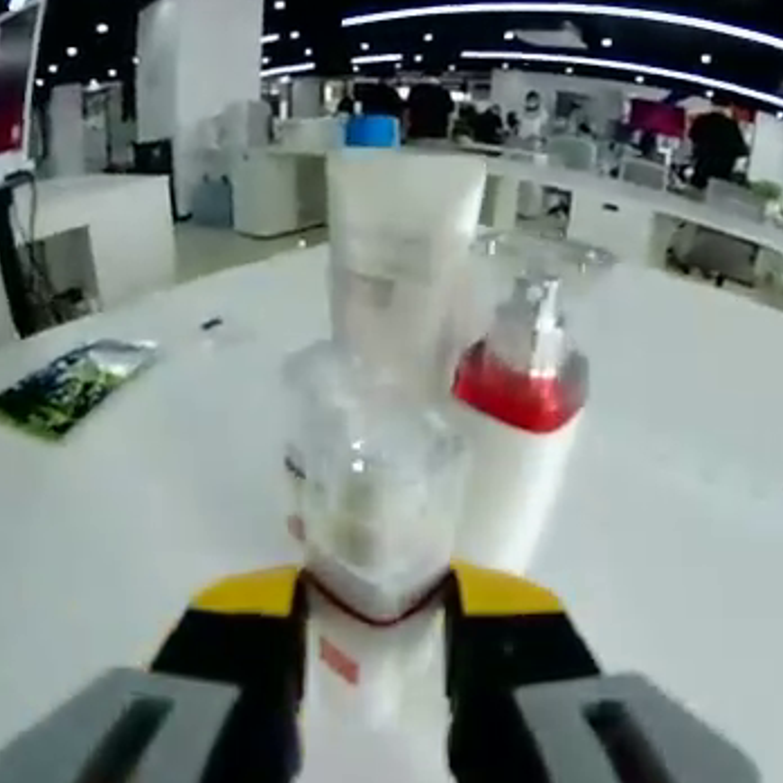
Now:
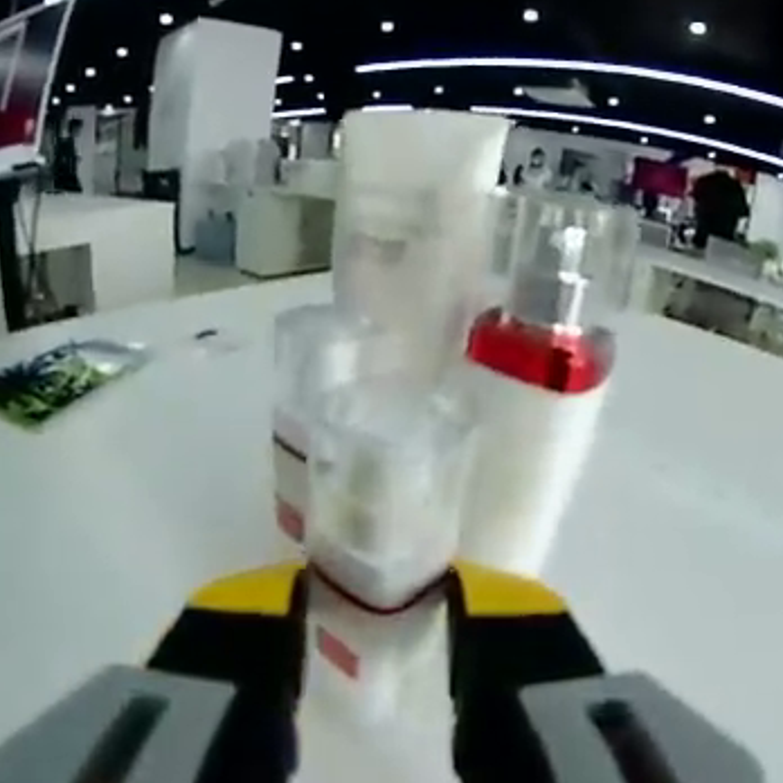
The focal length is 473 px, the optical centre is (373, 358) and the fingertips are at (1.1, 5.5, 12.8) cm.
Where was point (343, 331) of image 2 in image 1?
[338, 373]
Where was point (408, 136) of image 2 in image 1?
[394, 182]
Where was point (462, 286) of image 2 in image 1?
[449, 321]
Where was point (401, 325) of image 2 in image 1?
[392, 360]
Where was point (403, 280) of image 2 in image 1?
[394, 321]
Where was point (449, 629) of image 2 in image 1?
[445, 630]
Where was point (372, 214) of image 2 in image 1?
[362, 255]
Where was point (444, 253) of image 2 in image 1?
[431, 298]
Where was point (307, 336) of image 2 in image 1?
[306, 386]
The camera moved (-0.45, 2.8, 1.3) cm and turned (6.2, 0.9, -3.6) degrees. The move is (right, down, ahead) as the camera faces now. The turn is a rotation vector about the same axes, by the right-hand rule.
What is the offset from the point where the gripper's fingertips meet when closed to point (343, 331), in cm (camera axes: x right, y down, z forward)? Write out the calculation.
Same point in image 1: (338, 373)
Lens distortion: small
With the camera's turn undone = (338, 373) rotated by (-6.2, -0.9, 3.6) degrees = (328, 422)
Shift in y = 422 - 331 = 91 px
Pixels from centre = 422 - 358 = 64 px
Depth = (focal length * move down - pixels from centre * move ahead) / shift = (473 * 2.8 - 64 * 1.3) / 91 = (1324.4 - 83.2) / 91 = 1241.2 / 91 = 13.6 cm
Right of the camera = (x - centre x) * depth / focal length = (343 - 373) * 13.6 / 473 = -0.9 cm
Down from the camera = (y - centre y) * depth / focal length = (331 - 358) * 13.6 / 473 = -0.8 cm
From the fingertips = (right, down, depth) - fingertips = (-0.9, -0.8, 13.6) - (1.1, 5.5, 12.8) = (-2.0, -6.3, 0.8) cm
Is that point where the fingertips would close? no
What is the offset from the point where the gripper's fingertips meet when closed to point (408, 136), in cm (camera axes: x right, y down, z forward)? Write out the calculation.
Same point in image 1: (394, 182)
Lens distortion: too large to triangulate
Depth ≈ 13.4 cm
Right of the camera ≈ 1.1 cm
Down from the camera ≈ -6.8 cm
From the fingertips = (right, down, depth) - fingertips = (1.1, -6.8, 13.4) - (1.1, 5.5, 12.8) = (0.0, -12.3, 0.6) cm
Is that point where the fingertips would close? no
